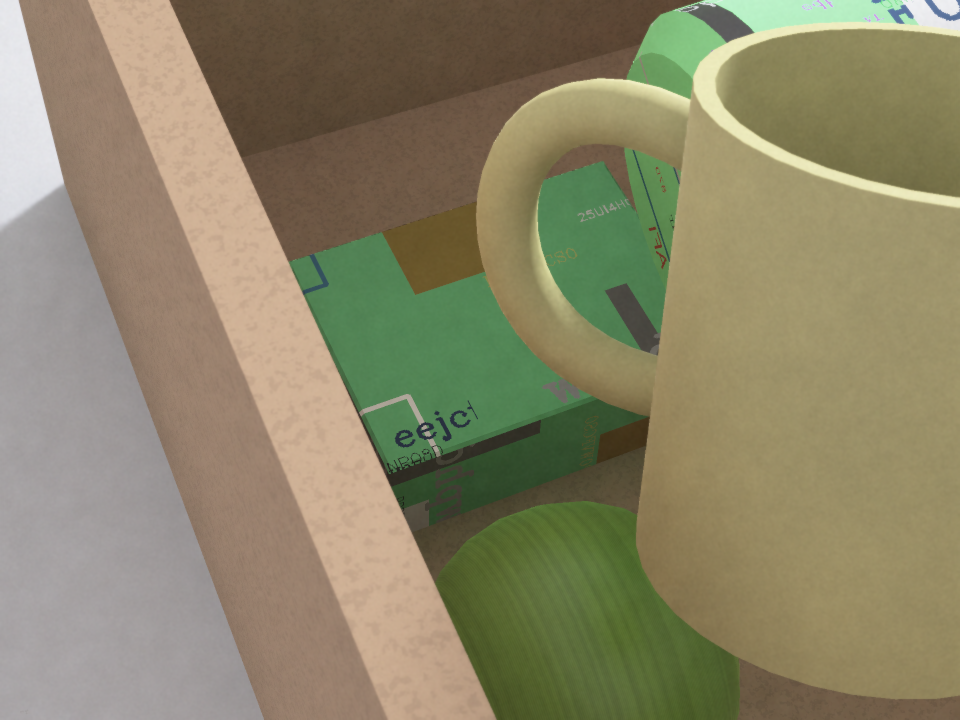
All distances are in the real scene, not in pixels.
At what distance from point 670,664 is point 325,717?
0.084 meters

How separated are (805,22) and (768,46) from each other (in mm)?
43

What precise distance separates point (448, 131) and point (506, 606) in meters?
0.191

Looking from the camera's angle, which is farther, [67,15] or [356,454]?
[67,15]

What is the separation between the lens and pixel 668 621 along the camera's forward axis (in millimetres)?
325

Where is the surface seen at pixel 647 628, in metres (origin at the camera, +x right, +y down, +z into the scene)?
(0.031, 0.049, 0.322)

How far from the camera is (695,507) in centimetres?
25.3

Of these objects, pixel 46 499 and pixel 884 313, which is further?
pixel 46 499

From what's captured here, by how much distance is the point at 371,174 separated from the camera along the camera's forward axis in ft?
1.548

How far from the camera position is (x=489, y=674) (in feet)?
1.061

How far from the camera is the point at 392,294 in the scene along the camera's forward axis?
0.410 meters

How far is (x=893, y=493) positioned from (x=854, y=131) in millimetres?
69

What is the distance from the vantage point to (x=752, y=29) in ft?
0.987

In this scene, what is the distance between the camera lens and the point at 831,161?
27.8 centimetres

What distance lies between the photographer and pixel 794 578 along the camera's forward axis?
244 mm

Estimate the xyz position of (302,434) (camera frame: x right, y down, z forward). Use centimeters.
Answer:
(-2.2, 0.9, 22.2)

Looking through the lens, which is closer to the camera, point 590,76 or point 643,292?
point 643,292

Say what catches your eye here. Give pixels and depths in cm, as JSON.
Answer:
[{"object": "mug", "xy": [781, 342], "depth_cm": 23.0}]
